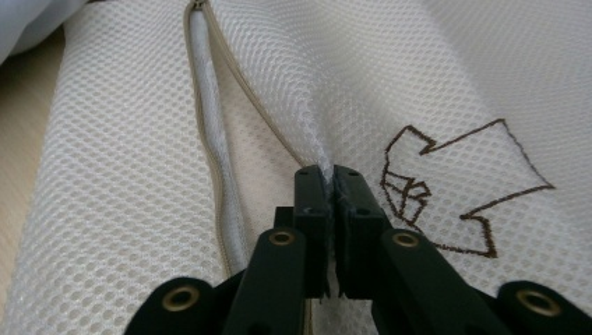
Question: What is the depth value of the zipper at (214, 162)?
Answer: Seen from the camera, the zipper at (214, 162) lies at a depth of 99 mm.

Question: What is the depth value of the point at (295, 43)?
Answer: Seen from the camera, the point at (295, 43) lies at a depth of 121 mm.

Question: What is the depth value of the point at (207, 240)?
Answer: Seen from the camera, the point at (207, 240) lies at a depth of 87 mm.

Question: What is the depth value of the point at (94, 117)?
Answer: Seen from the camera, the point at (94, 117) lies at a depth of 124 mm.

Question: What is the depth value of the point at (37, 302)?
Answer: Seen from the camera, the point at (37, 302) lies at a depth of 78 mm.

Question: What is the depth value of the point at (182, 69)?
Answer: Seen from the camera, the point at (182, 69) lies at a depth of 118 mm.

